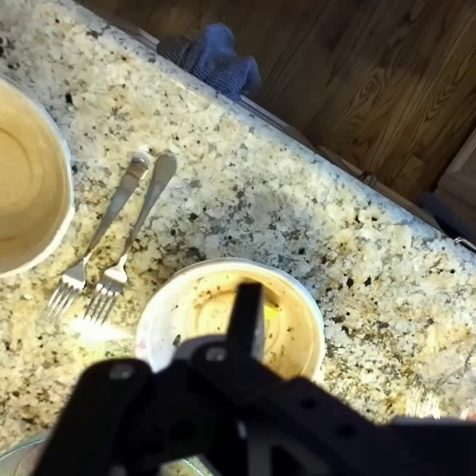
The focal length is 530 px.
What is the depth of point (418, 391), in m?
0.687
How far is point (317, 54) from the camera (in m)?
1.402
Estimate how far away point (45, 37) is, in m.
0.511
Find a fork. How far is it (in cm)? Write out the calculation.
Pixel: (109, 288)
Opposite edges: (93, 322), (172, 157)
Span in the image = √((172 - 93)² + (322 - 157)²) = 183 px
Actual span ≈ 21.1 cm
Distance from the camera = focal length · actual span / span in the image = 530 · 21.1 / 183 = 61.1 cm
